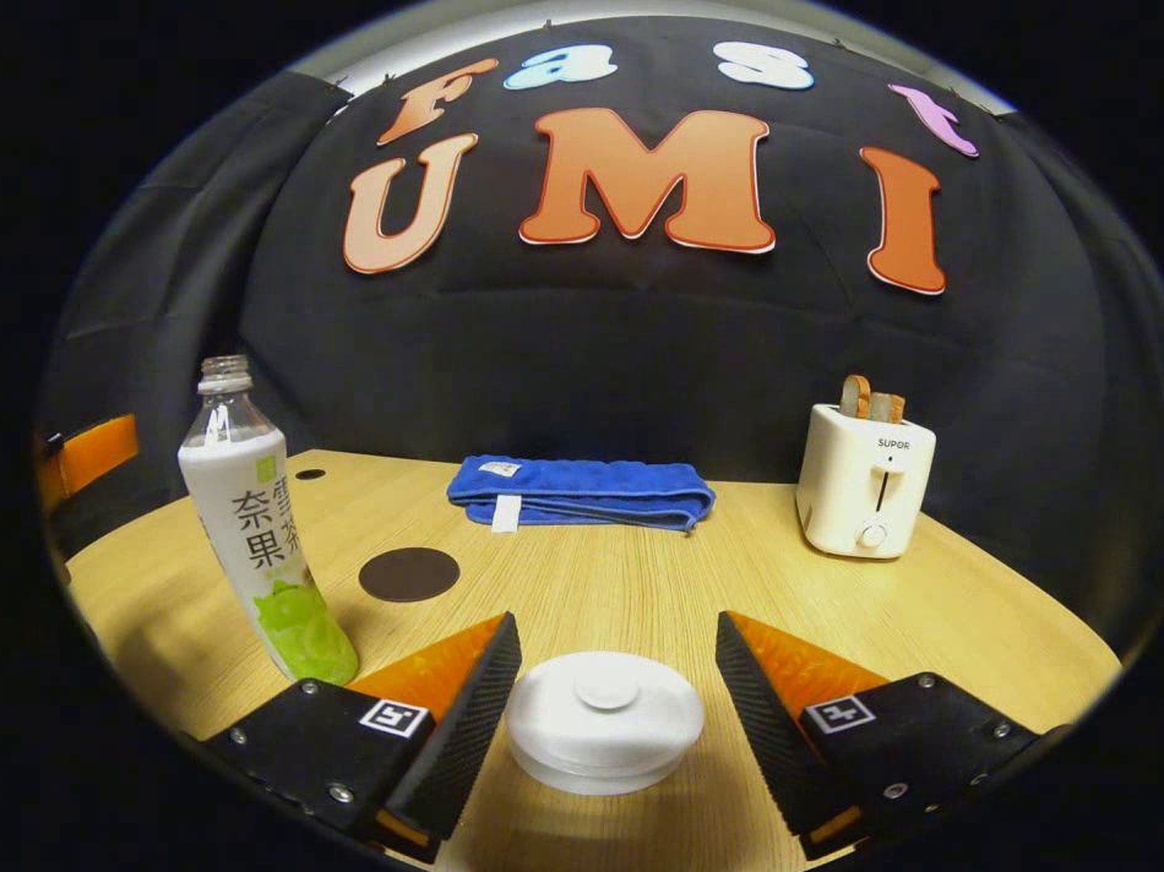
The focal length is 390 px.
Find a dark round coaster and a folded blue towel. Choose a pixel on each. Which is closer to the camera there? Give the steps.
Dark round coaster: at (409, 573), depth ≈ 32.1 cm
Folded blue towel: at (577, 490), depth ≈ 52.3 cm
Compare the depths: 32.1 < 52.3
Closer to the camera: dark round coaster
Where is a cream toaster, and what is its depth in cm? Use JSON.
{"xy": [864, 480], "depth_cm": 35.2}
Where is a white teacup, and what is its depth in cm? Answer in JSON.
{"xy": [604, 735], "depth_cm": 10.9}
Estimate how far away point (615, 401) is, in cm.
62.7
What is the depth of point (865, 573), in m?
0.337
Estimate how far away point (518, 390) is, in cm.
63.0
